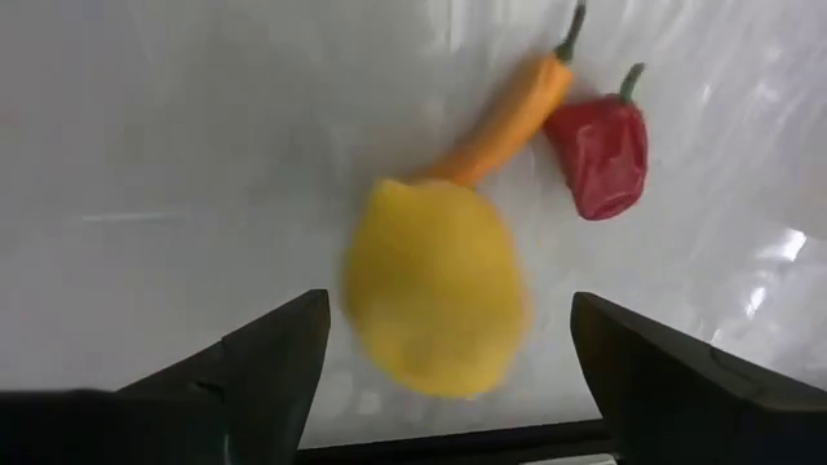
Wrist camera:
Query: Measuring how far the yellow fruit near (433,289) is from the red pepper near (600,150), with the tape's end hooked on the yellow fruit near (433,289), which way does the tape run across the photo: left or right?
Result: right
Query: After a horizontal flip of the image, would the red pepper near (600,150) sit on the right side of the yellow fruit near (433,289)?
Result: no
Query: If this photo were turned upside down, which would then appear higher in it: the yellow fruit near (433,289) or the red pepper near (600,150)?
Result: the yellow fruit
